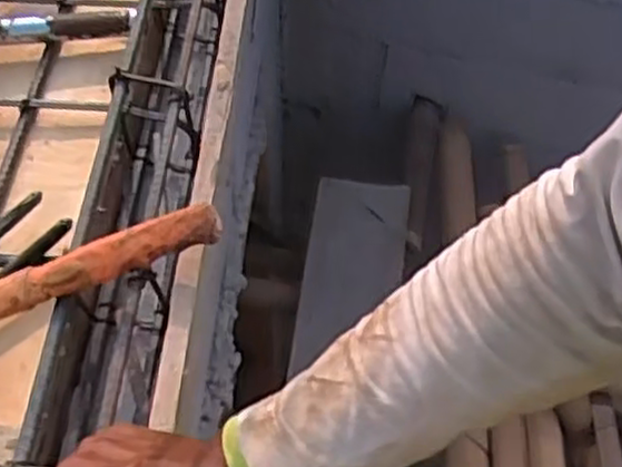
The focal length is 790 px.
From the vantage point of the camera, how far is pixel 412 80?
170.1cm

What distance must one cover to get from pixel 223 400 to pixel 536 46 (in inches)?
38.74

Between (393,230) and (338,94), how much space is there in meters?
0.457

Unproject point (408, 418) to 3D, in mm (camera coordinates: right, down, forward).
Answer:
(48, 87, 392)

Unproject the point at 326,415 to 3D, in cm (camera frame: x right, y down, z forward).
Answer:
(0.8, 8.6, 39.8)

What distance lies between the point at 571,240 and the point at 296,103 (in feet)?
4.942

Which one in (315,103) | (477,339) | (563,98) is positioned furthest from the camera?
(315,103)

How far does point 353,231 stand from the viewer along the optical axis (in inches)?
56.10

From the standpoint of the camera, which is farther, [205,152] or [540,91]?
[540,91]

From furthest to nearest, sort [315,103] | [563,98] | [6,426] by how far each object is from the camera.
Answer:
[315,103] > [563,98] > [6,426]

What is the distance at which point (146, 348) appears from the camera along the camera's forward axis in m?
0.661

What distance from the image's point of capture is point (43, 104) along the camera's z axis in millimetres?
719

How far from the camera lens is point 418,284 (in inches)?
15.96

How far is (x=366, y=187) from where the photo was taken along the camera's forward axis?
1468mm

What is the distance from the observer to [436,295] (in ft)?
1.265

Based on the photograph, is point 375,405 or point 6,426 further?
point 6,426

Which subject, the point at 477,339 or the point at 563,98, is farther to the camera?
the point at 563,98

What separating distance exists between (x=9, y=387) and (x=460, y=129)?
1346mm

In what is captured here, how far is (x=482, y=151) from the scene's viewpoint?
1.802 meters

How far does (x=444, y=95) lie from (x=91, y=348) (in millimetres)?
1228

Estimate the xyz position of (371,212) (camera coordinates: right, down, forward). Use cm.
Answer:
(11.2, -4.2, 145.5)

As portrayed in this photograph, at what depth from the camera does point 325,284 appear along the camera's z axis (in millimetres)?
1401

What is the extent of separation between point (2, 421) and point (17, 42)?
0.362 metres
